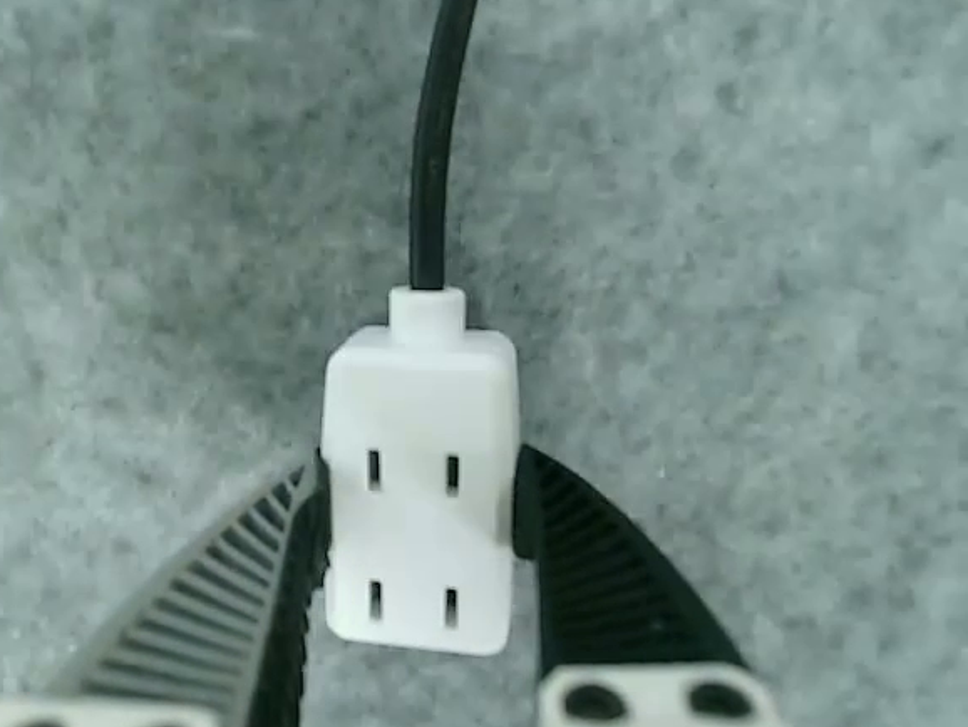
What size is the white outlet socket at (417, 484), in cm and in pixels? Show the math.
True size ≈ 5.5 cm
Edges: (409, 647), (428, 291)
Size in pixels = √((428 - 409)² + (647 - 291)²) = 357 px
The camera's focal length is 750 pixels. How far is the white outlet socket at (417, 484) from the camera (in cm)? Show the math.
Depth = focal length · true size / size in pixels = 750 · 5.5 / 357 = 11.6 cm
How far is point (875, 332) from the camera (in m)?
0.122
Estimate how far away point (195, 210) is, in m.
0.124
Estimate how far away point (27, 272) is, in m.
0.129
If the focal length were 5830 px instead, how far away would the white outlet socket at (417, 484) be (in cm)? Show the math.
Depth = focal length · true size / size in pixels = 5830 · 5.5 / 357 = 89.8 cm
